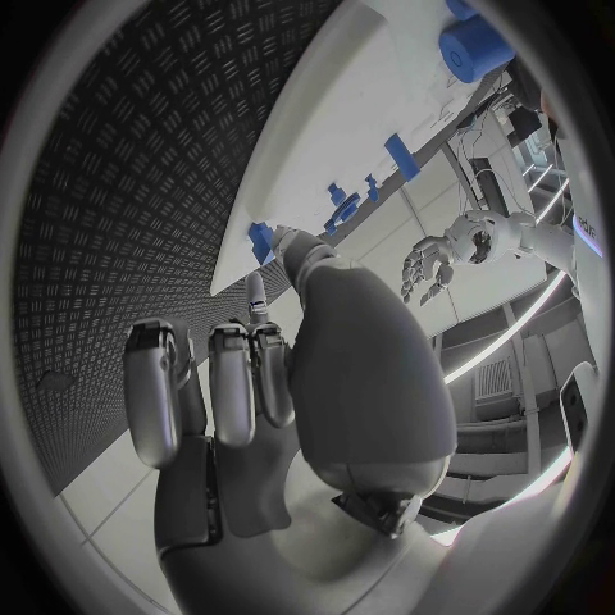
<question>From the point at column 191, row 283, how far is the point at column 397, row 251?
A: 98 centimetres
B: 57 centimetres
C: 166 centimetres
D: 282 centimetres</question>
<answer>C: 166 centimetres</answer>
<question>Is the point at column 154, row 228 located more distant from the camera compared to the point at column 369, row 253?
A: No
B: Yes</question>
<answer>A: No</answer>
<question>In this image, which is closer: the point at column 397, row 251 or the point at column 191, row 283?
A: the point at column 397, row 251
B: the point at column 191, row 283</question>
<answer>B: the point at column 191, row 283</answer>
<question>How far is it from the point at column 456, row 269 over to the point at column 154, row 228?
A: 627 centimetres
B: 285 centimetres
C: 423 centimetres
D: 193 centimetres</question>
<answer>D: 193 centimetres</answer>
